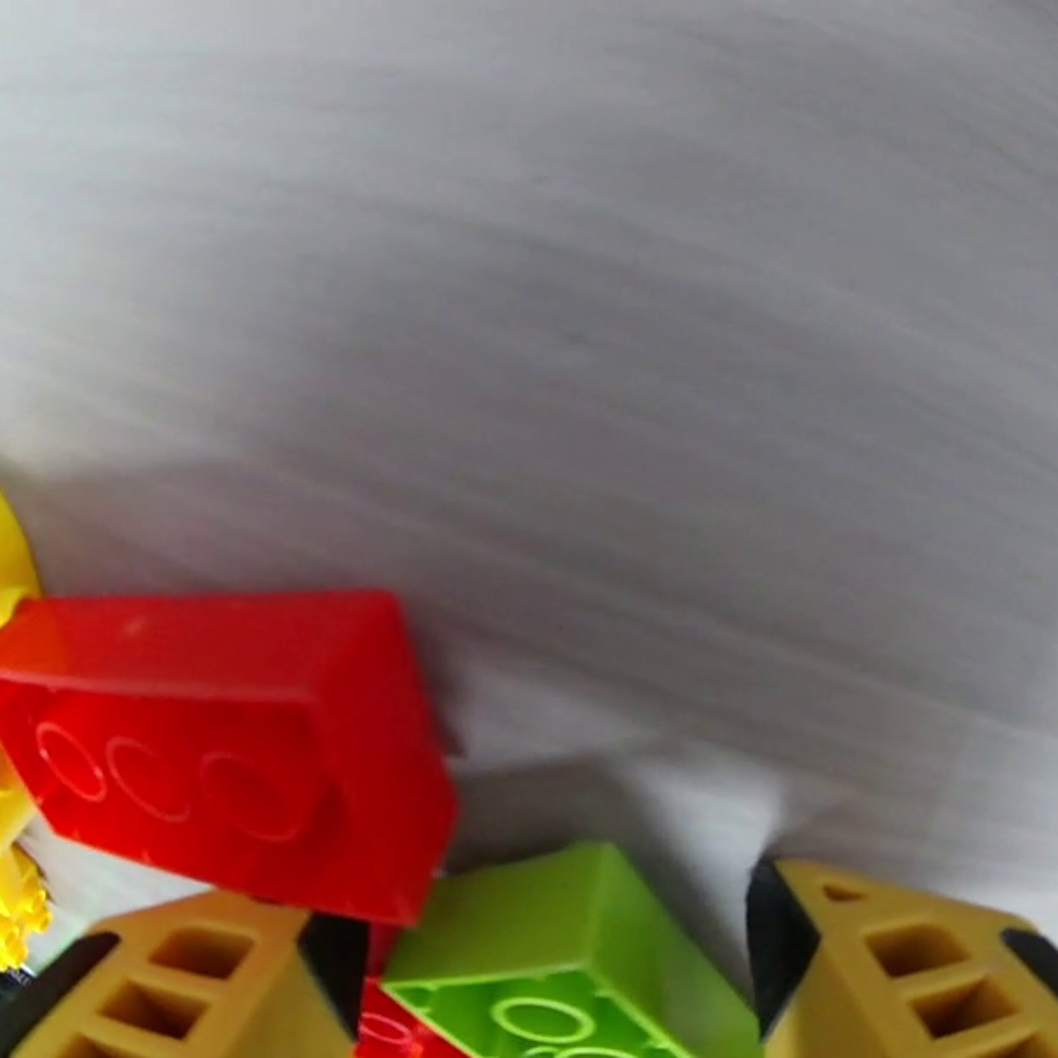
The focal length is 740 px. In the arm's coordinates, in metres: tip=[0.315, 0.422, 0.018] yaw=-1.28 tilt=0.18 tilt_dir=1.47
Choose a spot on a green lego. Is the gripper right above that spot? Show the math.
Green lego: at (578, 940)
Where the gripper would land: (587, 902)
Offset right in the image ~ 0.001 m
Offset up in the image ~ 0.010 m (measured in the arm's xy plane; from this camera angle, the point appears below the landing spot)
Image right, in the arm's axes = (cos(yaw), sin(yaw)) = (cos(-1.28), sin(-1.28)) = (0.287, -0.958)
Image up, in the arm's axes = (-sin(yaw), cos(yaw)) = (0.958, 0.287)
Move = offset right * image right + offset up * image up = 0.001 * (0.287, -0.958) + 0.010 * (0.958, 0.287) = (0.010, 0.002) m
New position = tip + move = (0.315, 0.422) + (0.010, 0.002) = (0.325, 0.424) m
Distance to move = sqrt(0.010**2 + 0.002**2) = 0.010 m
Lined up (within 0.02 m)? 0.010 < 0.02, so yes
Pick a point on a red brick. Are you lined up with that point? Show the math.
Red brick: at (230, 747)
Where the gripper would land: (587, 902)
Offset right in the image ~ -0.034 m
Offset up in the image ~ 0.035 m
Image right, in the arm's axes = (cos(yaw), sin(yaw)) = (cos(-1.28), sin(-1.28)) = (0.287, -0.958)
Image up, in the arm's axes = (-sin(yaw), cos(yaw)) = (0.958, 0.287)
Move = offset right * image right + offset up * image up = -0.034 * (0.287, -0.958) + 0.035 * (0.958, 0.287) = (0.024, 0.043) m
New position = tip + move = (0.315, 0.422) + (0.024, 0.043) = (0.339, 0.465) m
Distance to move = sqrt(0.024**2 + 0.043**2) = 0.049 m
Lined up (within 0.02 m)? 0.049 >= 0.02, so no
